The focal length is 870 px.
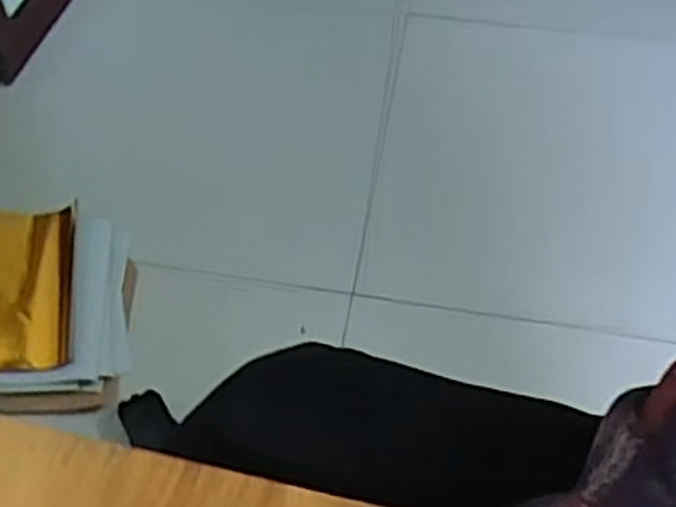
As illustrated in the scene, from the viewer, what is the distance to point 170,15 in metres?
1.48

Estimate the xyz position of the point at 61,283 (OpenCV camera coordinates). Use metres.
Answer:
(-0.328, 0.036, 1.015)

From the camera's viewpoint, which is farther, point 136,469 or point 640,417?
point 136,469

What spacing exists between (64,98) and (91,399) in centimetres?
55.9

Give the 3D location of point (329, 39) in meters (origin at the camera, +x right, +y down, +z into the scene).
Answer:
(-0.016, -0.356, 1.484)

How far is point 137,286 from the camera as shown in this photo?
1.03 m

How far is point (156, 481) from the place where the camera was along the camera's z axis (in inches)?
15.76

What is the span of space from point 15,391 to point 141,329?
159 mm

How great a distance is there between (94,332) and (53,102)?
468 millimetres

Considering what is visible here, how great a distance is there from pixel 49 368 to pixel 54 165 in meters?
0.46

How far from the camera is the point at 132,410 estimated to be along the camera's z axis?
0.90 meters

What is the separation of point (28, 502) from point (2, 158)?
957 mm

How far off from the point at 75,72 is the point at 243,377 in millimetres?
977

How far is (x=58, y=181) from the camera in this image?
1313mm

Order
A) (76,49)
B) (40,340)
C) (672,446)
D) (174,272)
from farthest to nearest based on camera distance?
(76,49), (174,272), (40,340), (672,446)

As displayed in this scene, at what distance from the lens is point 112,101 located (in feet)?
4.60

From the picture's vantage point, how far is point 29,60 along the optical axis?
4.142 feet

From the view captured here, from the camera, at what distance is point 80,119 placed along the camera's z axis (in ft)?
4.39

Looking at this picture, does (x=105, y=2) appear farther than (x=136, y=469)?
Yes

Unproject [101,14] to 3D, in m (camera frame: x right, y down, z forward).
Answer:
(-0.366, -0.369, 1.357)

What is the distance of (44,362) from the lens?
3.099ft

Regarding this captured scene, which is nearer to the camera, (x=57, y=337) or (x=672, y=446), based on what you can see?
(x=672, y=446)

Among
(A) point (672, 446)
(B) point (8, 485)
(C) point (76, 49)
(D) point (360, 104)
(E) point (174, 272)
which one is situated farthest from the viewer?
(D) point (360, 104)
